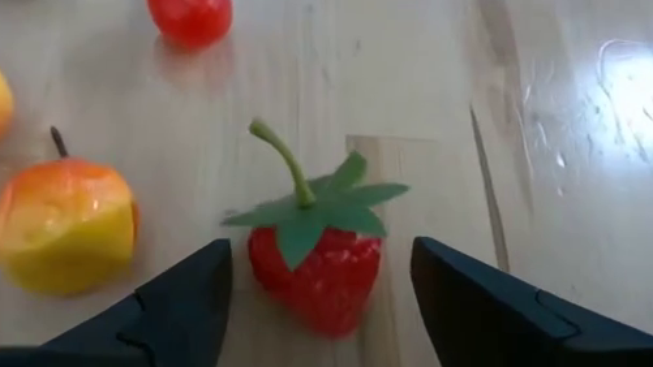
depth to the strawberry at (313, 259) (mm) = 90
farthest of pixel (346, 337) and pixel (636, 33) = pixel (636, 33)
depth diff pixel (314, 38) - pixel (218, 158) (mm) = 23
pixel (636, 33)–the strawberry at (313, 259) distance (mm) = 171
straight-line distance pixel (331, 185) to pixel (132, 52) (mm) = 75
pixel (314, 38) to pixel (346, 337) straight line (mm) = 95
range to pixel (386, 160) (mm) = 131
